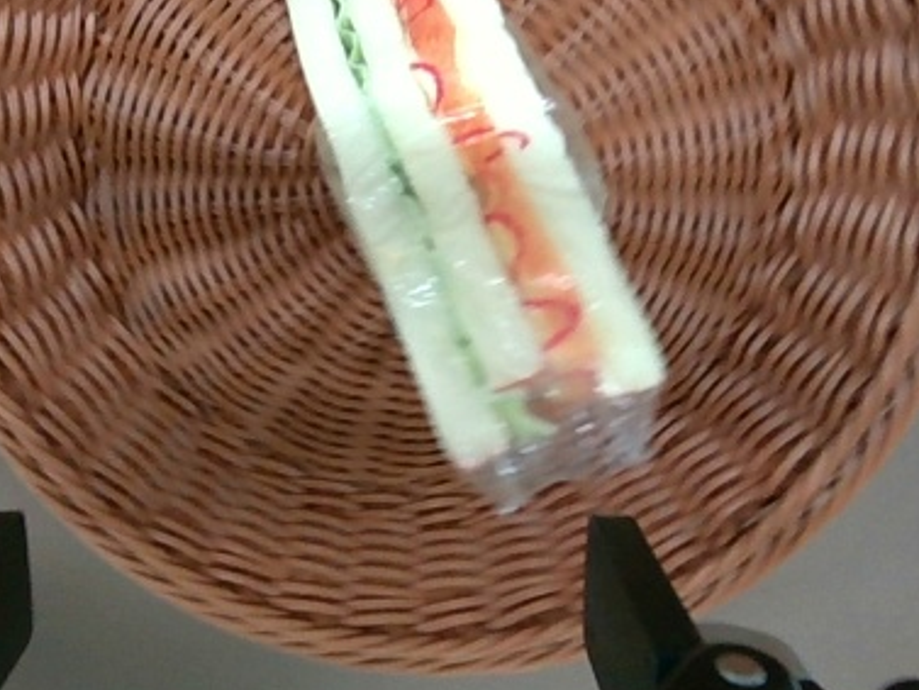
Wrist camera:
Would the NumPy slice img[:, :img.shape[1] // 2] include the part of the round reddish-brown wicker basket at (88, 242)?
yes
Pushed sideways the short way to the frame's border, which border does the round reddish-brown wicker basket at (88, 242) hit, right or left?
left
